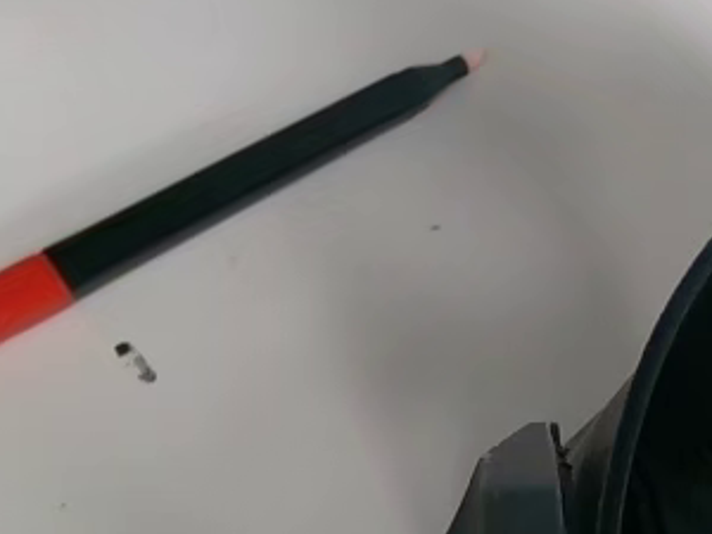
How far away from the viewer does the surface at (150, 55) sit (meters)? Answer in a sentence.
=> In camera coordinates, the surface at (150, 55) has a depth of 0.201 m.
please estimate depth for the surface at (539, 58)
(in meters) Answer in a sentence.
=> From where the picture was taken, the surface at (539, 58) is about 0.215 m away.
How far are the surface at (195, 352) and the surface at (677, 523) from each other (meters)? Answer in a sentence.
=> The real-world distance between the surface at (195, 352) and the surface at (677, 523) is approximately 0.123 m.
